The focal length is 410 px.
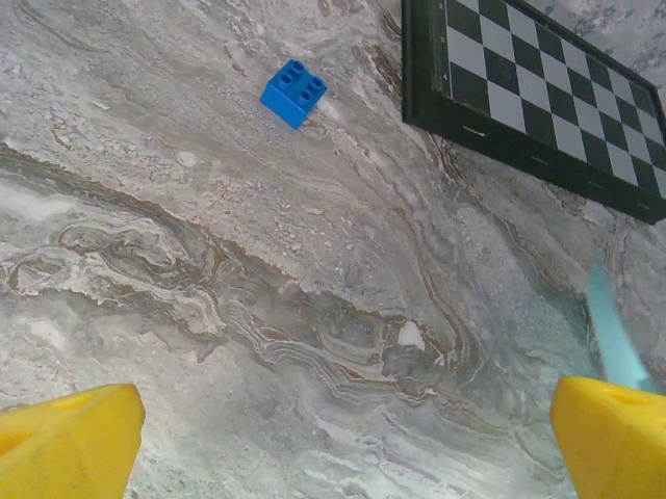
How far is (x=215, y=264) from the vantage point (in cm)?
22.8

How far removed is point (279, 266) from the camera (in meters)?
0.245

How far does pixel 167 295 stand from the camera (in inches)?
8.32

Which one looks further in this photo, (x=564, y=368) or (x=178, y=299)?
(x=564, y=368)

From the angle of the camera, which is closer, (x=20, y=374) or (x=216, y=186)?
(x=20, y=374)

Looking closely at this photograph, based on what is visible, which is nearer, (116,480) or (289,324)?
(116,480)

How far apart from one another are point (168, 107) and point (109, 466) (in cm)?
21.7

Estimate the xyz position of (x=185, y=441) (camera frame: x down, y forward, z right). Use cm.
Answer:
(9.2, 19.4, -7.3)

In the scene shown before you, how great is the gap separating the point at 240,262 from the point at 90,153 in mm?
99

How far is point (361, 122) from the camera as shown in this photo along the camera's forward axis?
1.035 ft

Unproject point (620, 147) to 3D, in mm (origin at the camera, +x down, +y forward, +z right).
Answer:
(-106, 415, 291)

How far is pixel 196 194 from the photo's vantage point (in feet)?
0.775

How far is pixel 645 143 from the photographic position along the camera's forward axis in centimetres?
44.6

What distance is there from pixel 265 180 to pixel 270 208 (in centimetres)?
1.9

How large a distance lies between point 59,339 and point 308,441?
0.132 meters

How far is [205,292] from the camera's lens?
0.724 feet

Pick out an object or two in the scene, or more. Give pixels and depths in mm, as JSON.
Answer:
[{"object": "paper plane", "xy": [615, 337], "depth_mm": 371}]

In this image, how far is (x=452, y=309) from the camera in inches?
11.63
